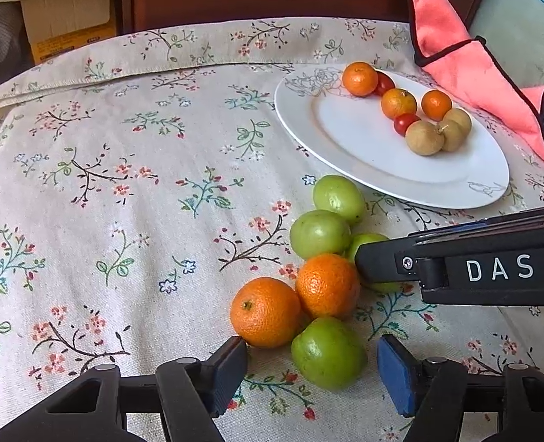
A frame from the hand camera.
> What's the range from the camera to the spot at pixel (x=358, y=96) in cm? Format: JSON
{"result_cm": 32}
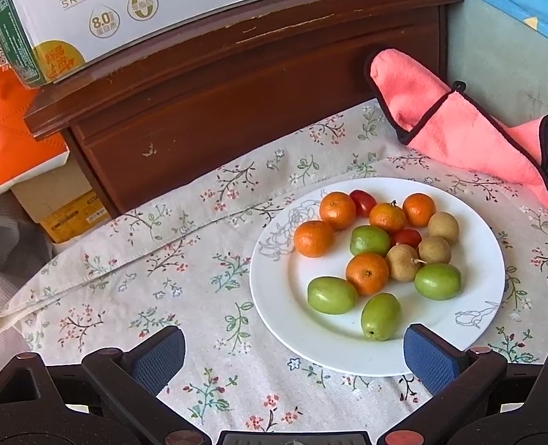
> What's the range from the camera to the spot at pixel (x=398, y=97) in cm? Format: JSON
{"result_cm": 39}
